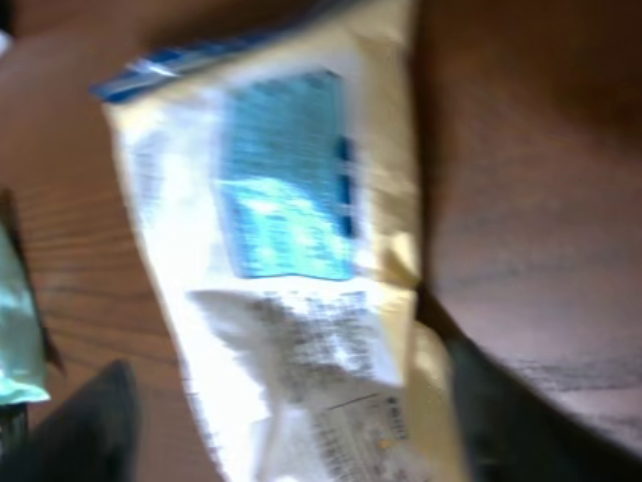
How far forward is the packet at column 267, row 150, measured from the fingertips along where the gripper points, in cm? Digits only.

6.9

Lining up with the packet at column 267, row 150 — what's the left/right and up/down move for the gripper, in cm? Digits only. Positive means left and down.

(+0.3, -2.6)

